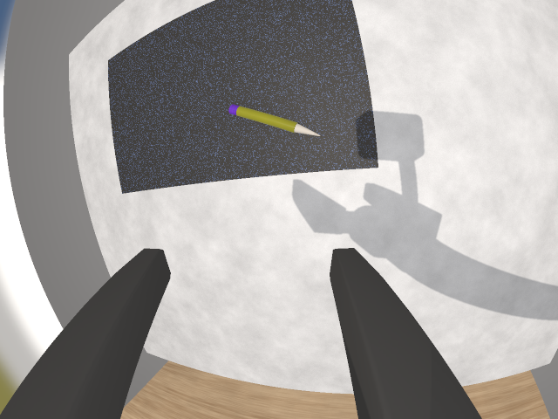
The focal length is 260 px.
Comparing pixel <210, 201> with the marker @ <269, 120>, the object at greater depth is pixel <210, 201>.
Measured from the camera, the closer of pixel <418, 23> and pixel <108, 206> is pixel <418, 23>.
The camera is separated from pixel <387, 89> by 22.3 centimeters.
